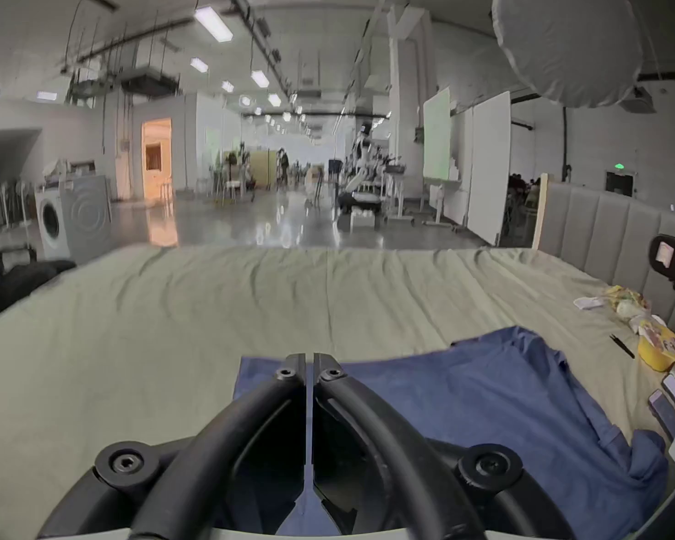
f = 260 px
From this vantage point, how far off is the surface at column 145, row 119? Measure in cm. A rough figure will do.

around 500 centimetres

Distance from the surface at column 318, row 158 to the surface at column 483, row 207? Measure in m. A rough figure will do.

around 5.13 metres

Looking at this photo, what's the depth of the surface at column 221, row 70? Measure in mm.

around 5417 millimetres

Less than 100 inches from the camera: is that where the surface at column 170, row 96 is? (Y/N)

N

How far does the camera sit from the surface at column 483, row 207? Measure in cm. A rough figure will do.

around 289 centimetres

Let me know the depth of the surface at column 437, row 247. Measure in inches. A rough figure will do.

around 109 inches

